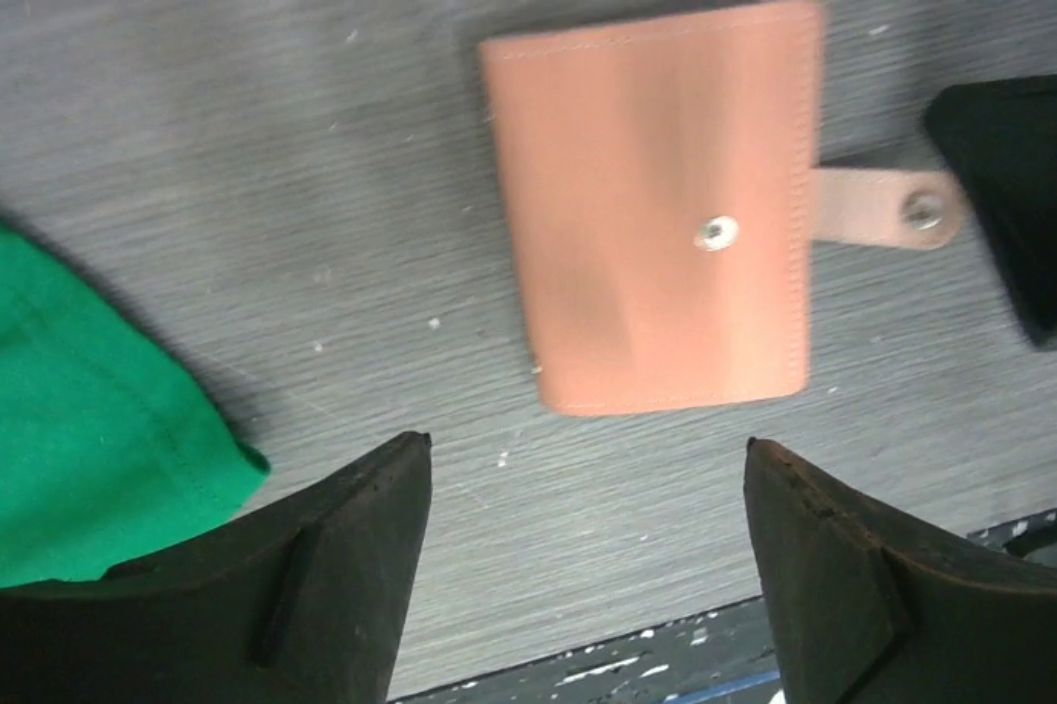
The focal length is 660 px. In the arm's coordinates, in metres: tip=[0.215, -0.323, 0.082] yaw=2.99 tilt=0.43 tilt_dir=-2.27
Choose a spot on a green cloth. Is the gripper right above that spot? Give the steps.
Green cloth: at (103, 467)
Going straight down, the gripper lands at: (547, 349)
Error right in the picture ~ -0.128 m
Error up in the picture ~ -0.027 m
Picture right, in the arm's axes = (cos(yaw), sin(yaw)) = (cos(2.99), sin(2.99)) = (-0.989, 0.151)
Picture up, in the arm's axes = (-sin(yaw), cos(yaw)) = (-0.151, -0.989)
Move = error right * picture right + error up * picture up = -0.128 * (-0.989, 0.151) + (-0.027) * (-0.151, -0.989) = (0.131, 0.007) m
New position = tip + move = (0.215, -0.323) + (0.131, 0.007) = (0.346, -0.316) m
Distance to move = sqrt(0.131**2 + 0.007**2) = 0.131 m
Lined up (within 0.02 m)? 0.131 >= 0.02, so no
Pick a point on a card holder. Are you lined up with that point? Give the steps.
Card holder: at (656, 110)
Going straight down, the gripper lands at: (547, 349)
Error right in the picture ~ 0.026 m
Error up in the picture ~ 0.067 m
Picture right, in the arm's axes = (cos(yaw), sin(yaw)) = (cos(2.99), sin(2.99)) = (-0.989, 0.151)
Picture up, in the arm's axes = (-sin(yaw), cos(yaw)) = (-0.151, -0.989)
Move = error right * picture right + error up * picture up = 0.026 * (-0.989, 0.151) + 0.067 * (-0.151, -0.989) = (-0.036, -0.062) m
New position = tip + move = (0.215, -0.323) + (-0.036, -0.062) = (0.179, -0.385) m
Distance to move = sqrt((-0.036)**2 + (-0.062)**2) = 0.072 m
Lined up (within 0.02 m)? 0.072 >= 0.02, so no
